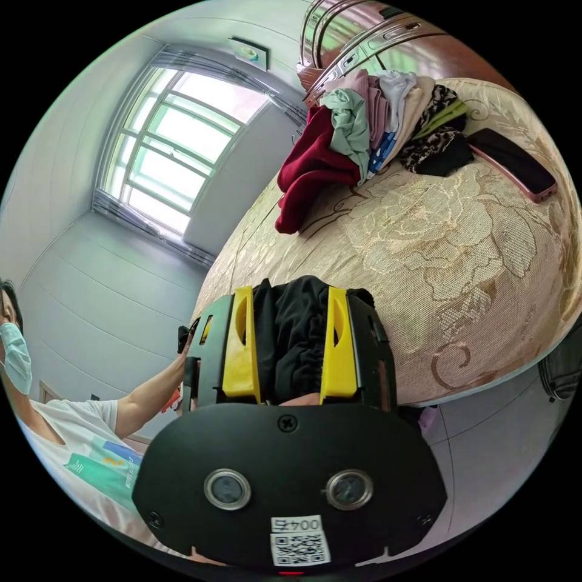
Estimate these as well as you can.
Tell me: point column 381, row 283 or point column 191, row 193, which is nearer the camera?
point column 381, row 283
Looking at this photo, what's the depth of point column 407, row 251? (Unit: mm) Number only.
251
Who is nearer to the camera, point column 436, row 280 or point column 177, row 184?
point column 436, row 280
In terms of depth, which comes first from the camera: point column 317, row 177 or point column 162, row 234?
point column 317, row 177
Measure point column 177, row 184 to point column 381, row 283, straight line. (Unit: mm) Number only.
3720
